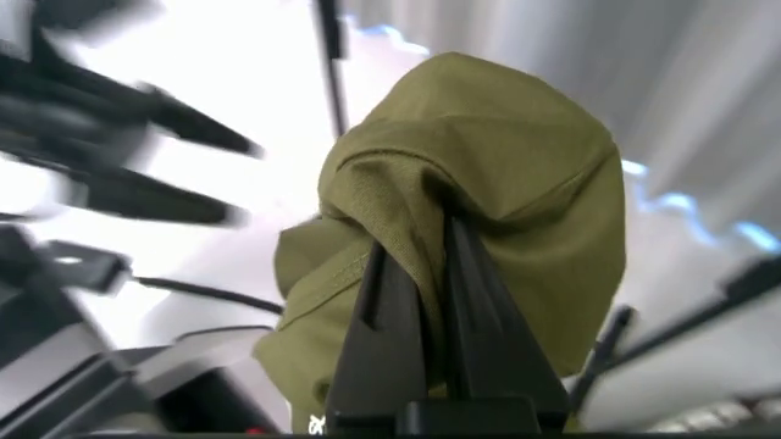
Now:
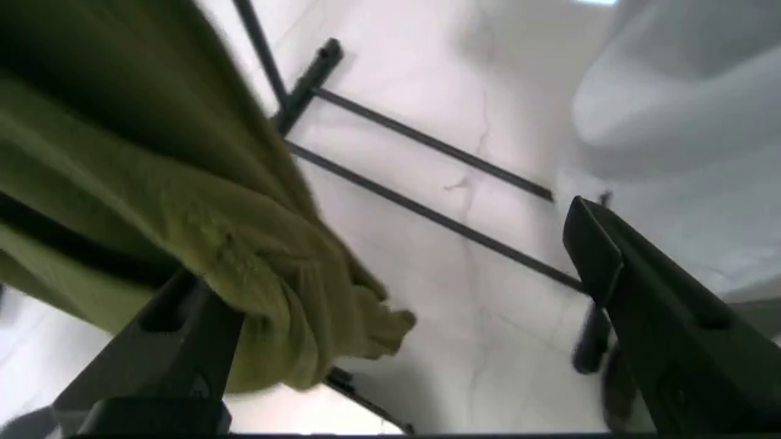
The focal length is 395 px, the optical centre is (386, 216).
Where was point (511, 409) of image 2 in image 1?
out of view
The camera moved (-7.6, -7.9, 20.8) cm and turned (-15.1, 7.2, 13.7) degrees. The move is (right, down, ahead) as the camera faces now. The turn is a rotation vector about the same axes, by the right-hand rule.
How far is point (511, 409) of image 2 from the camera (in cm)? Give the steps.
Same point in image 1: out of view, so can't triangulate
Depth ~ 63.7 cm
